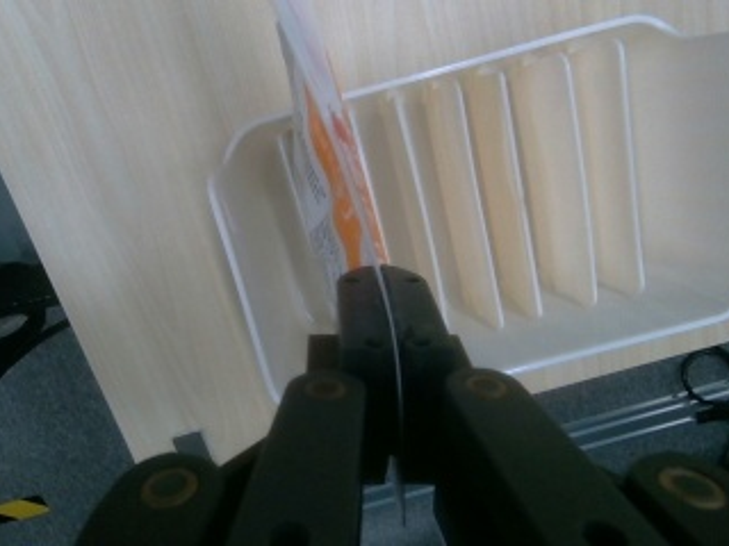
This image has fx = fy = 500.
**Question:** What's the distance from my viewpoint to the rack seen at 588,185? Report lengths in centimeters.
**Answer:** Around 28.7 centimeters.

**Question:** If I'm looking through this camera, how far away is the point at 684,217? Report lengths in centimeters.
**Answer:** Around 26.8 centimeters.

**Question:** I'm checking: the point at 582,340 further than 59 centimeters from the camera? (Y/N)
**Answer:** N.

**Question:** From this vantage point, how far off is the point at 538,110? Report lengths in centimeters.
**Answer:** Around 26.6 centimeters.

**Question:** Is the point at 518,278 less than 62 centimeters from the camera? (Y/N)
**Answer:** Y.

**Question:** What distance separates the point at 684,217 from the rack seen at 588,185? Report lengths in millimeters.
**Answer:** Around 49 millimeters.

